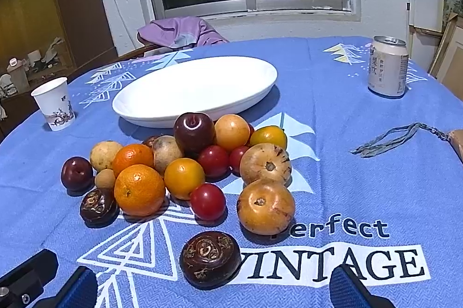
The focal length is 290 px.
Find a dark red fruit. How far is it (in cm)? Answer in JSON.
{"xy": [206, 200], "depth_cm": 23.4}
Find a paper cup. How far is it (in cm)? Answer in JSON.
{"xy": [52, 99], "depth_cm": 43.1}
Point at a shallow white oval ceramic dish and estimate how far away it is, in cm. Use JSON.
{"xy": [213, 86], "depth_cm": 47.1}
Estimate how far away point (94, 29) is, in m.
1.290
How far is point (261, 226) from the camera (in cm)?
20.7
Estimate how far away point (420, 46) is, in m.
1.149
